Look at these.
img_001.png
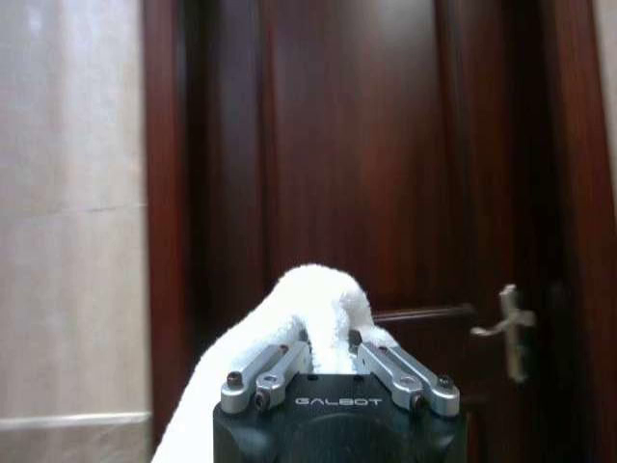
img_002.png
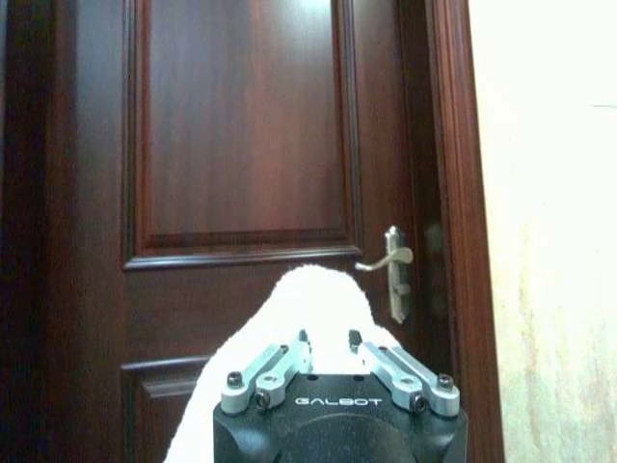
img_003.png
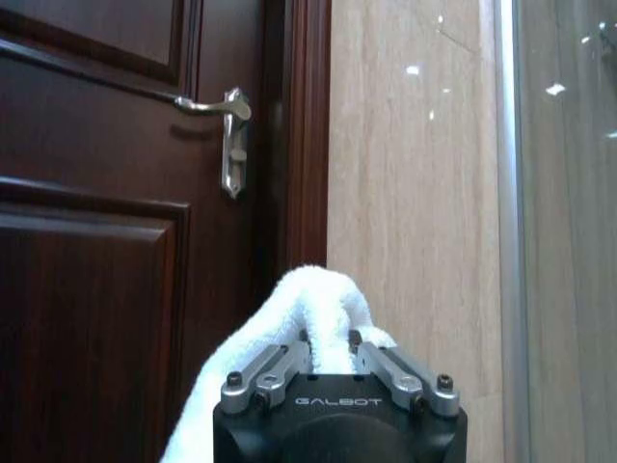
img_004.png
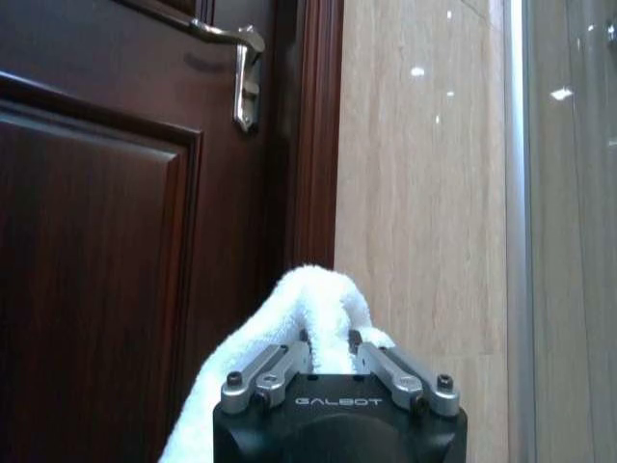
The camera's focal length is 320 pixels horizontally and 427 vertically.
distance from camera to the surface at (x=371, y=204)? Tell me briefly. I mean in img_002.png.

The camera is 64 cm from the surface at (x=371, y=204).

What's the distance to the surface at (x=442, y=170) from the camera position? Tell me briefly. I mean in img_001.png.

Looks like 67 cm.

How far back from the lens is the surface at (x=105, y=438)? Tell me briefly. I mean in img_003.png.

Close to 44 cm.

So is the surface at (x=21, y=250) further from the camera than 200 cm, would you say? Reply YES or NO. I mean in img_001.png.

NO

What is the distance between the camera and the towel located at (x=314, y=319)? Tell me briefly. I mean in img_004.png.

Depth: 20 cm.

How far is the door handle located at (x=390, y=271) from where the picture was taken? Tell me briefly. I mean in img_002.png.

Roughly 62 cm.

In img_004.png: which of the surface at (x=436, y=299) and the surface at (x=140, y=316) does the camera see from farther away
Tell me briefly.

Probably the surface at (x=436, y=299).

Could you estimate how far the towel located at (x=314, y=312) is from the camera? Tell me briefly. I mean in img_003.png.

Its depth is about 20 cm.

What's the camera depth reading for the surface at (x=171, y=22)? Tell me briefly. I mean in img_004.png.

I'd say 51 cm.

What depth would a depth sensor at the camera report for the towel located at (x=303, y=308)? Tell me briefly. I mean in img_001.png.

About 21 cm from the camera.

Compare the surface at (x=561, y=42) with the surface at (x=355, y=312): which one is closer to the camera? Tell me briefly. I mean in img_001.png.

The closer one is the surface at (x=355, y=312).

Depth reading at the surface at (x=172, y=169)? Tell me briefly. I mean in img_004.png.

About 49 cm.

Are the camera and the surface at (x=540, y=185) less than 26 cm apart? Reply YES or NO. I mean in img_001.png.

NO

